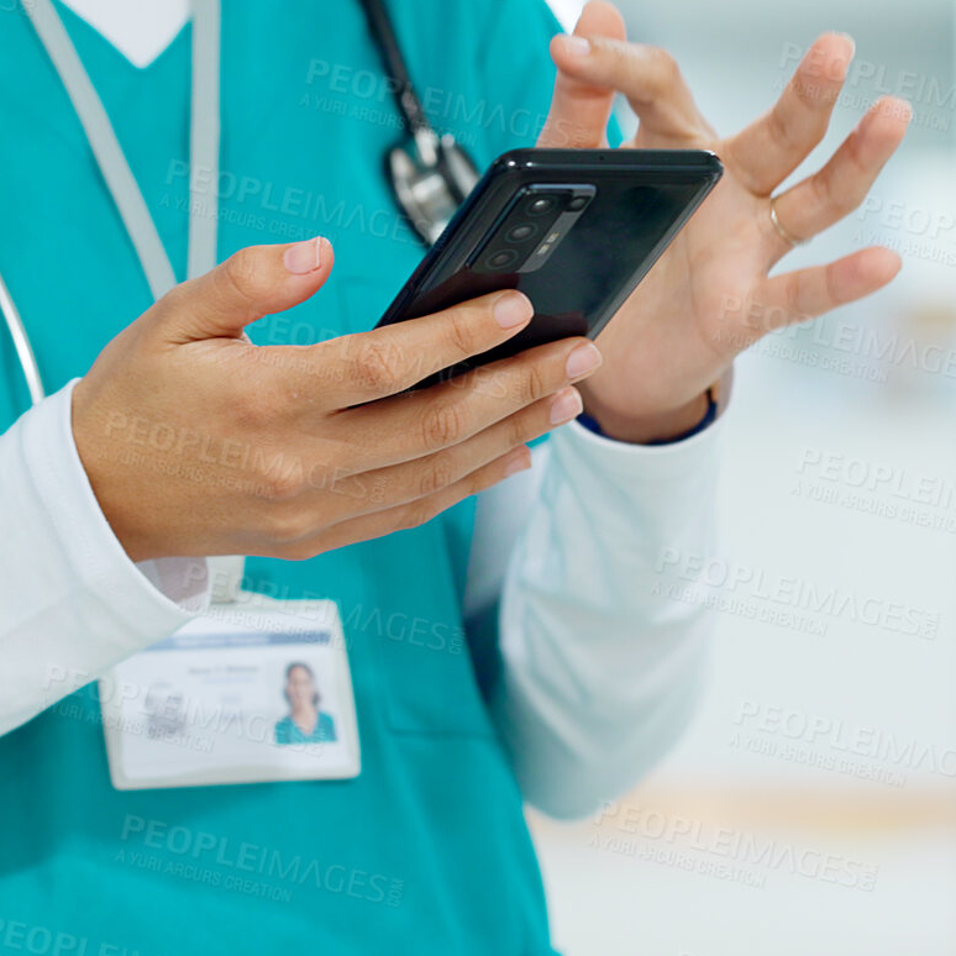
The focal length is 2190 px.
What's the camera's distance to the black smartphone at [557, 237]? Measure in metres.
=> 0.692
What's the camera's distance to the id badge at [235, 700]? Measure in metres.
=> 0.826
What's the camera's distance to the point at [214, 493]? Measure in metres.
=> 0.687
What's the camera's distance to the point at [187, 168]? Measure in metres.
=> 0.896
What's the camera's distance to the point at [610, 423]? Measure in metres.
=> 0.846
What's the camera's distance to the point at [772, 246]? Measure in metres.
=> 0.811
